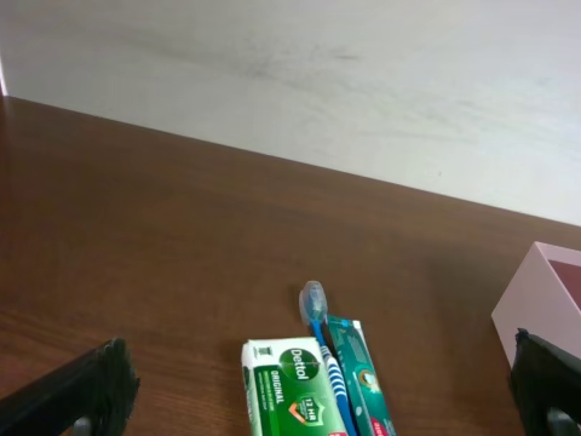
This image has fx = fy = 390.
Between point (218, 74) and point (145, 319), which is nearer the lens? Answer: point (145, 319)
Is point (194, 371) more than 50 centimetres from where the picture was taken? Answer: no
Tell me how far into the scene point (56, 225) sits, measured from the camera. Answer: around 40.2 centimetres
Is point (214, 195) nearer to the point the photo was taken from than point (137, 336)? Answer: no
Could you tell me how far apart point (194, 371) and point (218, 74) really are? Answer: around 44.1 centimetres
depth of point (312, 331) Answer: around 32.6 centimetres
